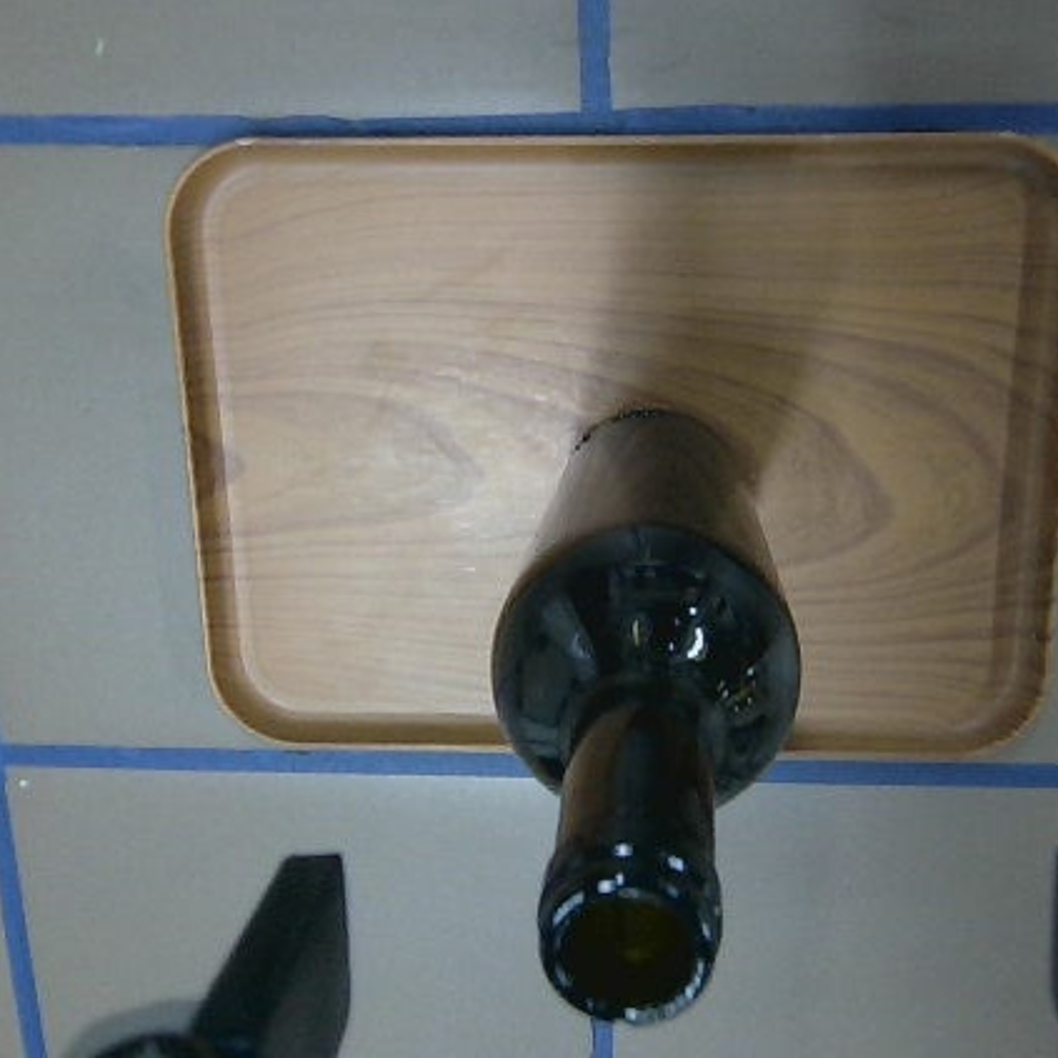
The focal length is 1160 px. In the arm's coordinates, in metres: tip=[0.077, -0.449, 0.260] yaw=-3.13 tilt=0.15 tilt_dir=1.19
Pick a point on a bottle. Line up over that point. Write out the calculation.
Bottle: pixel (649, 656)
Spot straight below the gripper: (683, 641)
Offset right in the image ≈ -0.007 m
Offset up in the image ≈ -0.002 m
Image right, in the arm's axes = (cos(yaw), sin(yaw)) = (cos(-3.13), sin(-3.13)) = (-1.000, -0.012)
Image up, in the arm's axes = (-sin(yaw), cos(yaw)) = (0.012, -1.000)
Move = offset right · image right + offset up · image up = -0.007 · (-1.000, -0.012) + (-0.002) · (0.012, -1.000) = (0.007, 0.002) m
Goal = tip + move = (0.077, -0.449) + (0.007, 0.002) = (0.084, -0.447) m
Distance to move = √(0.007² + 0.002²) = 0.007 m
Lined up to begin with (within 0.02 m)? 0.007 < 0.02, so yes
